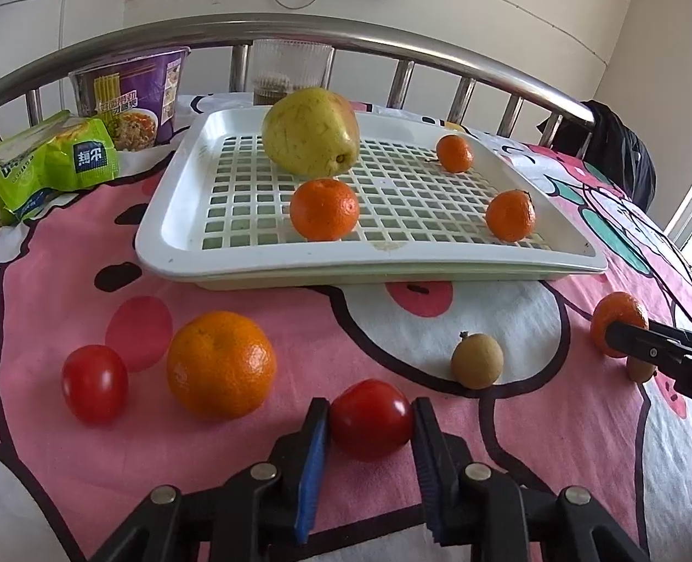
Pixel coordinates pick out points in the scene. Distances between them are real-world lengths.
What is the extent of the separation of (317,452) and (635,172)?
3.218 feet

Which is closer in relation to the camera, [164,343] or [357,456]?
[357,456]

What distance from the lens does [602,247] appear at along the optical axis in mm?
313

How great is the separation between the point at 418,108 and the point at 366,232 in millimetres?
1604

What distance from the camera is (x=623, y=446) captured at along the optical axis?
0.417 ft

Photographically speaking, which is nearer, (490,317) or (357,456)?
(357,456)

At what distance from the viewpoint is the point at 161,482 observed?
9.2cm

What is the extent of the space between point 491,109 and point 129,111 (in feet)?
5.96

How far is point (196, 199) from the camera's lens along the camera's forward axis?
0.20m

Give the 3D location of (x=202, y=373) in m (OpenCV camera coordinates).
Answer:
(-0.047, 0.029, 0.100)

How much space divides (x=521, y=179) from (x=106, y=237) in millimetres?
355

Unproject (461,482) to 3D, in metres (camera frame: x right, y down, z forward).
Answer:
(0.028, 0.048, 0.067)

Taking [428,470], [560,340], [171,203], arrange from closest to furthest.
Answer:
[428,470]
[171,203]
[560,340]

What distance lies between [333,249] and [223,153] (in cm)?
18.6

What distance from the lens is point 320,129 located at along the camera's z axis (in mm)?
206

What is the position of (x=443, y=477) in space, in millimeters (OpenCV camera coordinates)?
(23, 48, 69)

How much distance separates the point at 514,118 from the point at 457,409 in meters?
0.70

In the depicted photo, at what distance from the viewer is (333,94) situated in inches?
8.44

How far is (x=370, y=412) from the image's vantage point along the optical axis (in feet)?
0.33

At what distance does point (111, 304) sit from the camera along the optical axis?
0.14 metres

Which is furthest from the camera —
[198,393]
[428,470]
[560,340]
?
[560,340]

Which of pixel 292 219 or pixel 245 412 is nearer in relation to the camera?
pixel 245 412

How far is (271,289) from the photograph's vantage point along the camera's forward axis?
170 millimetres
